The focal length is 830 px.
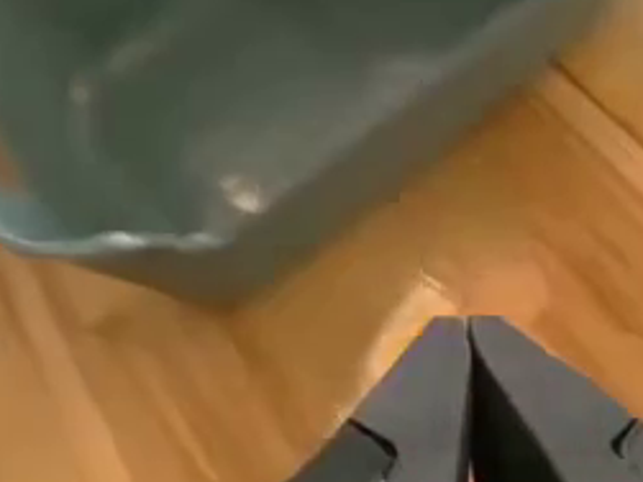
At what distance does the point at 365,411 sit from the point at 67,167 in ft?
0.735

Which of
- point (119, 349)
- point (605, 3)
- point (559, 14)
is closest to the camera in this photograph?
point (559, 14)

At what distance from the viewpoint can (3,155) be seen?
0.257 m

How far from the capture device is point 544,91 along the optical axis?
249mm

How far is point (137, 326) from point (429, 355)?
0.188 m

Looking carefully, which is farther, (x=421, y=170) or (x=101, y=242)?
(x=421, y=170)

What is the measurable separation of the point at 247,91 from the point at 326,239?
67 mm

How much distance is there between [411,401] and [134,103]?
0.785ft

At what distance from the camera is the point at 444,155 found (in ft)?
0.826

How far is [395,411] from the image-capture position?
0.076m

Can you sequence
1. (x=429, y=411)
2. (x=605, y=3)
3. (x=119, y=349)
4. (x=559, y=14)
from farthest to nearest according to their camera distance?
(x=119, y=349) → (x=605, y=3) → (x=559, y=14) → (x=429, y=411)

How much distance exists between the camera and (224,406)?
245mm

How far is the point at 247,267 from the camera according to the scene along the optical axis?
22.9 centimetres

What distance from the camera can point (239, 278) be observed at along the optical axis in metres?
0.235

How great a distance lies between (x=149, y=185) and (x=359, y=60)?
0.267 ft

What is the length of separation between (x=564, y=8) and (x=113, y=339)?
167 mm

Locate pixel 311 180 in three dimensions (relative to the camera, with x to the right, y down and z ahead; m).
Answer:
(-0.002, -0.015, 0.208)

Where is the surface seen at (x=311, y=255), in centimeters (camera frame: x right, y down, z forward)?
(-0.2, 0.4, 25.3)

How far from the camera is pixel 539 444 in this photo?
0.069m

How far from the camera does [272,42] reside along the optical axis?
28.8 cm

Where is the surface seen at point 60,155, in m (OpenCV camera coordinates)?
(-0.086, -0.029, 0.282)

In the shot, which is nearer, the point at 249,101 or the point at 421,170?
the point at 421,170

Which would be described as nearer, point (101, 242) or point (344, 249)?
point (101, 242)
